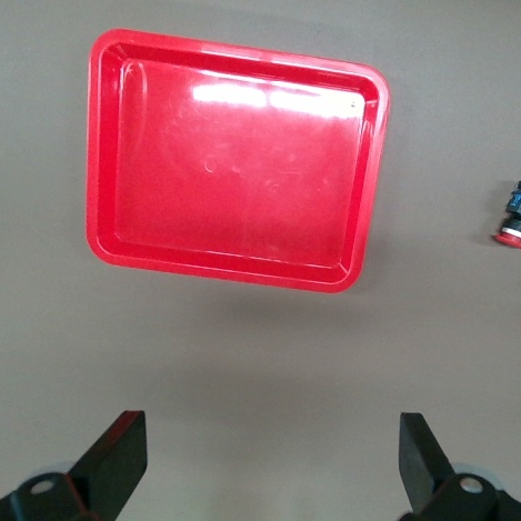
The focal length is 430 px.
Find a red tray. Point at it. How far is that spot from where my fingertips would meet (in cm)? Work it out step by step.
Where the fingertips would meet: at (274, 422), depth ≈ 16.4 cm
Red tray: at (231, 164), depth ≈ 51.8 cm
Forward = object depth − fingertip depth = 51.8 − 16.4 = 35.4 cm
Right of the fingertips ≈ -7.3 cm
Down from the fingertips ≈ -17.6 cm
Distance = √(forward² + right² + down²) = √(35.4² + (-7.3)² + (-17.6)²) = 40.2 cm
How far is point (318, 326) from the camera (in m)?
0.567
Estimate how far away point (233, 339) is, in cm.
57.1
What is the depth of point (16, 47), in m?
0.485
